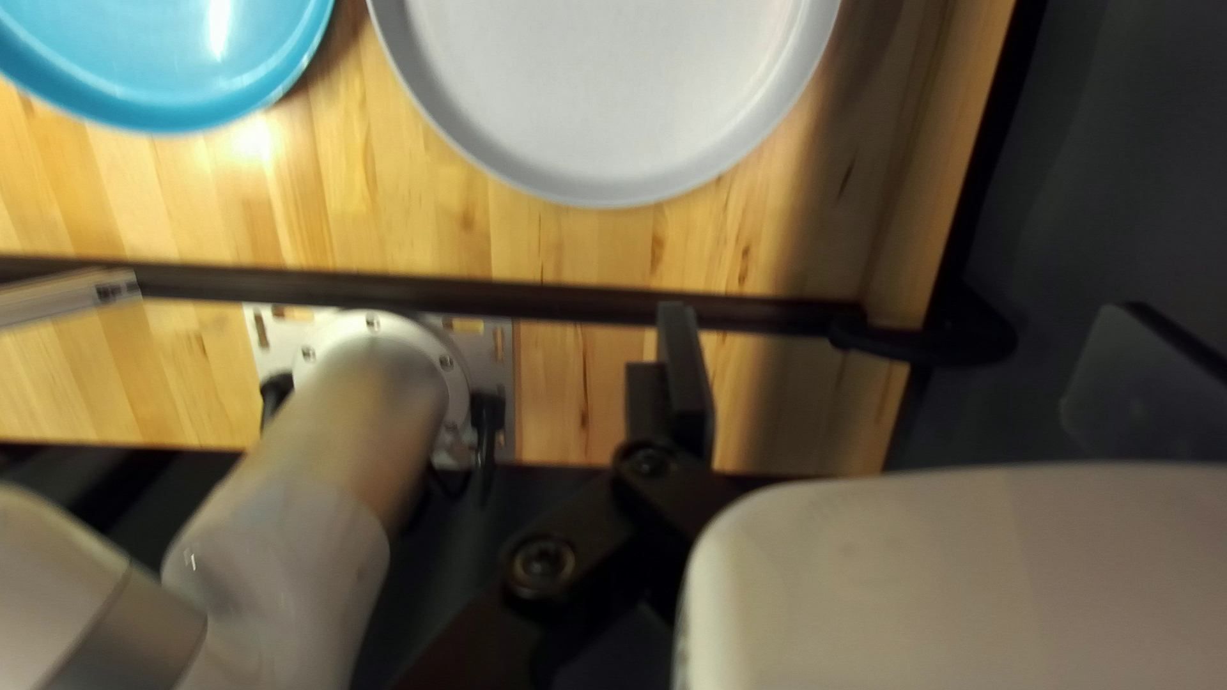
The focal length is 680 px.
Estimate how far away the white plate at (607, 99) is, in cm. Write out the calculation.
Physical size ≈ 21.1 cm
Opposite edges: (417, 103), (793, 103)
Apparent size = 793 - 417 = 376 px
Distance from the camera = focal length · physical size / apparent size = 680 · 21.1 / 376 = 38.2 cm
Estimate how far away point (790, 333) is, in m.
0.465
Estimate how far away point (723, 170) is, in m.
0.393
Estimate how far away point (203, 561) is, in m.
0.315
